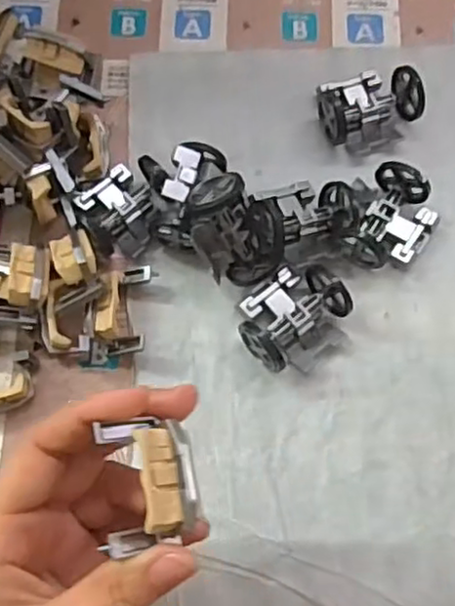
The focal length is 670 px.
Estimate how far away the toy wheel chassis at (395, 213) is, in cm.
32.6
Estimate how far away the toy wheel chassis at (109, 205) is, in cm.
33.3
